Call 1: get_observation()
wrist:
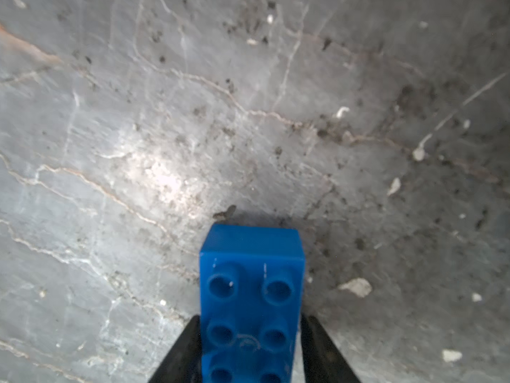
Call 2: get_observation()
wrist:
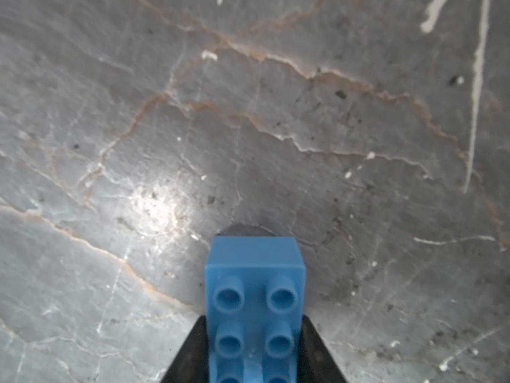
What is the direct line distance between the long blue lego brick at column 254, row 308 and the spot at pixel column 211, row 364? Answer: 25 millimeters.
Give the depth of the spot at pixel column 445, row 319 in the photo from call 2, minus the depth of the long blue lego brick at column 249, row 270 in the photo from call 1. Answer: 28 millimeters.
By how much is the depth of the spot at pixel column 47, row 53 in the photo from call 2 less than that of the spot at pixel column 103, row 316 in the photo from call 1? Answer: 31 millimeters.
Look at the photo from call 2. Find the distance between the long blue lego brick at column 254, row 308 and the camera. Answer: 79 millimeters.
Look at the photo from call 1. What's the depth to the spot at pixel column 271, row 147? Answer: 78 millimeters.
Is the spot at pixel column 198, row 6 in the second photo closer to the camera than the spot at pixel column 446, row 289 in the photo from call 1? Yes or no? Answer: Yes.
